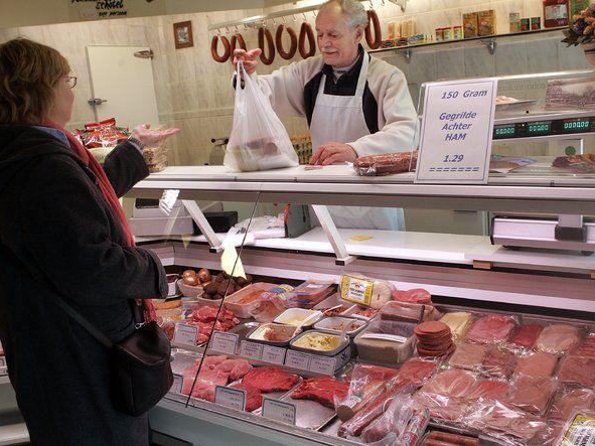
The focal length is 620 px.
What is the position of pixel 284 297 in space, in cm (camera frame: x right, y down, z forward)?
(-6, 35, 297)

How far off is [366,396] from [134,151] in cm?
133

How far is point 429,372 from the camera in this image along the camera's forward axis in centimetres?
235

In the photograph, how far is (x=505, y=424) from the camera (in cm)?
196

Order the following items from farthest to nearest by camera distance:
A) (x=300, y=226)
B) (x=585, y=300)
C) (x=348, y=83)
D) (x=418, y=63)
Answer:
1. (x=418, y=63)
2. (x=348, y=83)
3. (x=300, y=226)
4. (x=585, y=300)

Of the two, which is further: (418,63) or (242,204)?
(418,63)

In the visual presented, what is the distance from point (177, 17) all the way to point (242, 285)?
639 cm

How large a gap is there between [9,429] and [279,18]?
5995 millimetres

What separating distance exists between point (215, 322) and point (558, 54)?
14.3ft

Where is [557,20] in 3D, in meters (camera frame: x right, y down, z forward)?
(2.33, -1.82, 5.57)

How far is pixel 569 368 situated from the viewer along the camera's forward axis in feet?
7.19

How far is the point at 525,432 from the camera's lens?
190 cm

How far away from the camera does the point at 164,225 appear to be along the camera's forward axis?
335 cm

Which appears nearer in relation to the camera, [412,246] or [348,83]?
[412,246]

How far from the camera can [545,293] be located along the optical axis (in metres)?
2.37

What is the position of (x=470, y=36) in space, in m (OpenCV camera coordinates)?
(1.67, -1.79, 5.99)

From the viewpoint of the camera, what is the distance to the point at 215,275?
3.21m

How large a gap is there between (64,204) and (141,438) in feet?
2.99

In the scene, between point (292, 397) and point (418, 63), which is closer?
point (292, 397)

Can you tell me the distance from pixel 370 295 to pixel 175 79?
21.6ft

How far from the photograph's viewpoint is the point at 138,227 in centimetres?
332

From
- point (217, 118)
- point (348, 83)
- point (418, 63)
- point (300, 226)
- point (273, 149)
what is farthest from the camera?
point (217, 118)

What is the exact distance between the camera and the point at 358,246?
2975 mm
